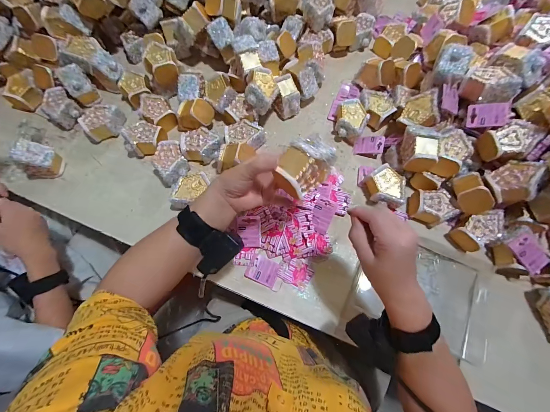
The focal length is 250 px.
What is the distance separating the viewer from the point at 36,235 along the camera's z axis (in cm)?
47.1

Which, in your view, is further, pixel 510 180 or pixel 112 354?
pixel 510 180

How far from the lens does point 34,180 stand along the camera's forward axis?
1.837ft

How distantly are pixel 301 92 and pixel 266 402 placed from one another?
0.542 metres

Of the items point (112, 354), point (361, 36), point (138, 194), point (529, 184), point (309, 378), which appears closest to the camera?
point (112, 354)

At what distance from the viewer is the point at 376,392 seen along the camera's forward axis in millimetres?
529

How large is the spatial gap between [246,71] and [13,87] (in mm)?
532

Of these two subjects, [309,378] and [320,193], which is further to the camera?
[320,193]

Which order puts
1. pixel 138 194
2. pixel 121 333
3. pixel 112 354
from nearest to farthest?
pixel 112 354
pixel 121 333
pixel 138 194

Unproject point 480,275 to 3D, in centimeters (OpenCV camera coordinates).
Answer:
(37.7, 12.7, 46.8)

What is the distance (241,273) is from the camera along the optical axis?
0.482 metres

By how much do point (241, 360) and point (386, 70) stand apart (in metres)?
0.610

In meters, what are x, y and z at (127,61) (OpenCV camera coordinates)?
(-0.379, -0.372, 0.654)

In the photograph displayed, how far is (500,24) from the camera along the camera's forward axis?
0.532 m

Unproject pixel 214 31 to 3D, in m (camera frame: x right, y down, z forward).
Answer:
(-0.132, -0.383, 0.557)

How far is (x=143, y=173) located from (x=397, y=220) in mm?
509

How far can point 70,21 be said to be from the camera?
1.795ft

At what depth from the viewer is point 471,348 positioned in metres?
0.429

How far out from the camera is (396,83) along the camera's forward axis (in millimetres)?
579

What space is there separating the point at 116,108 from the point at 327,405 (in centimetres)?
65.5

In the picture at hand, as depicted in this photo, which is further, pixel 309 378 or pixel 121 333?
pixel 309 378

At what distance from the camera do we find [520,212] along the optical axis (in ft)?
1.578

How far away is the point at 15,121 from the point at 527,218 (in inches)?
43.89
